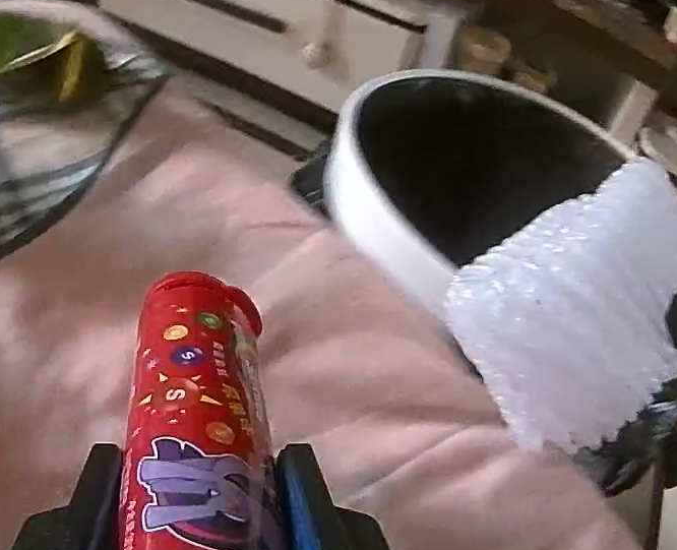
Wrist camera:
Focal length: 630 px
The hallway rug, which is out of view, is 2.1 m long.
- What's the distance to the point at (649, 8) from the camera position (mm)? No need to be exact. Leave out the unit.
= 1012
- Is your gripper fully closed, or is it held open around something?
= Held open around something
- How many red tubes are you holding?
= One
- Work out whether the bin at (377, 216) or the point at (489, 170) is the more distant one.
= point at (489, 170)
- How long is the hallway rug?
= 2.1 m
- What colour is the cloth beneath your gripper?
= The cloth is pink.
